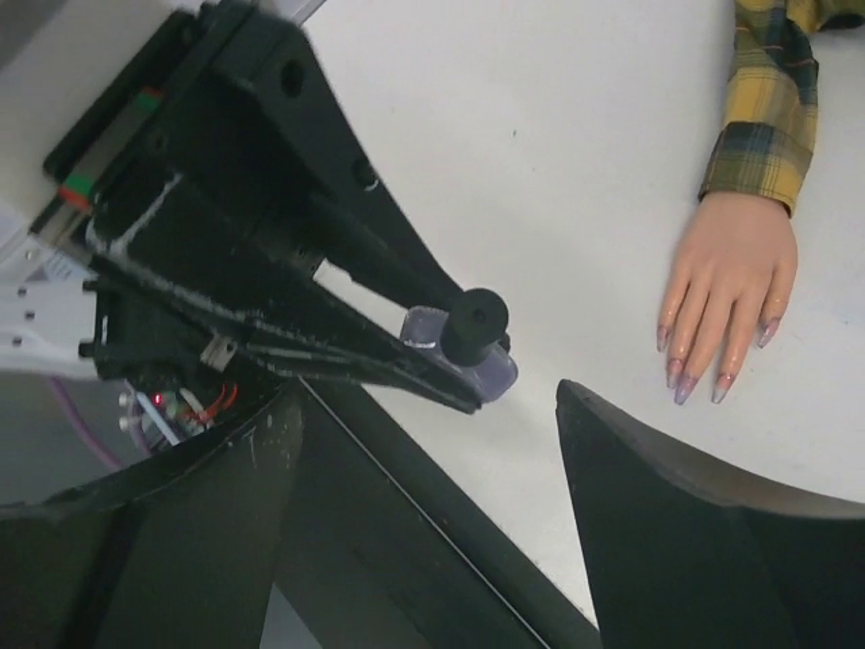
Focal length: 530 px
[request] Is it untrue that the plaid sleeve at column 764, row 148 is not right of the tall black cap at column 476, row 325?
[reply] yes
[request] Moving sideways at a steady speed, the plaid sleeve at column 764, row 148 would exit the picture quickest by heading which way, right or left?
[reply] right
